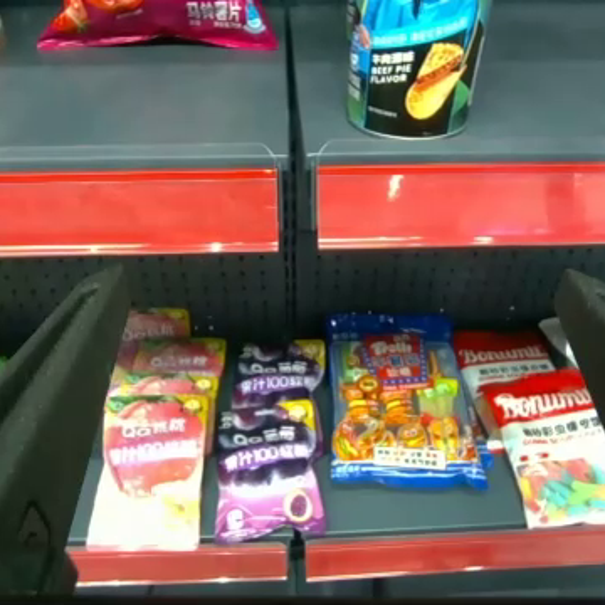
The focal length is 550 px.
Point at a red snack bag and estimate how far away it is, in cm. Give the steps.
Pixel: (572, 488)
Edges: (532, 375), (583, 521)
Size in the image = sqrt((583 - 532)**2 + (521 - 375)**2) = 155 px
True size ~ 16.3 cm
Distance = focal length * true size / size in the image = 550 * 16.3 / 155 = 57.8 cm
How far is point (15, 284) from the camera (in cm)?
66.5
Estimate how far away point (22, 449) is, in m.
0.077
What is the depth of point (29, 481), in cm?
7.8
